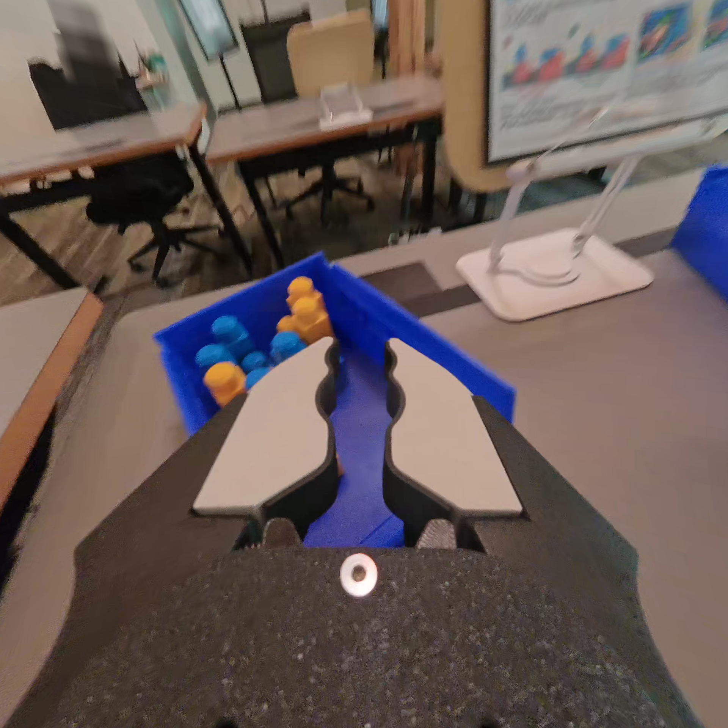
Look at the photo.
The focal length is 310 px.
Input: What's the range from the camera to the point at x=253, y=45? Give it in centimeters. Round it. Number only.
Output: 176
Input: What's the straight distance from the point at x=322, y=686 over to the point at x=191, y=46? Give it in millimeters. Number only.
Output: 5475
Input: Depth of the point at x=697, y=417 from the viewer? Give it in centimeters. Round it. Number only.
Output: 29
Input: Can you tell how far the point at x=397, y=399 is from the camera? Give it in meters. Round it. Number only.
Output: 0.09
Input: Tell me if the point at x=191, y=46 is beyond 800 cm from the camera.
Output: No
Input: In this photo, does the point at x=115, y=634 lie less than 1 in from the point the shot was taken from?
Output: No
